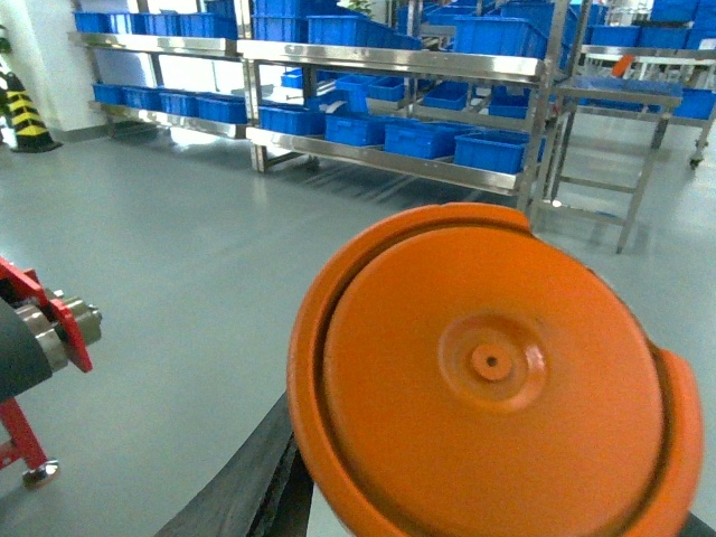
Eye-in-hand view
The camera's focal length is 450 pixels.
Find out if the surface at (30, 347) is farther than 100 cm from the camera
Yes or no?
No

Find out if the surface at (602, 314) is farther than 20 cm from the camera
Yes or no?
No

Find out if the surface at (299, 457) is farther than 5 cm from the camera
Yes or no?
Yes

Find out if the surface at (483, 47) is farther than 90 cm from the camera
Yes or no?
Yes

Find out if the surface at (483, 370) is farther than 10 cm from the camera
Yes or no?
No

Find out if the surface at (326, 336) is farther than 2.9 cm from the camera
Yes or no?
Yes

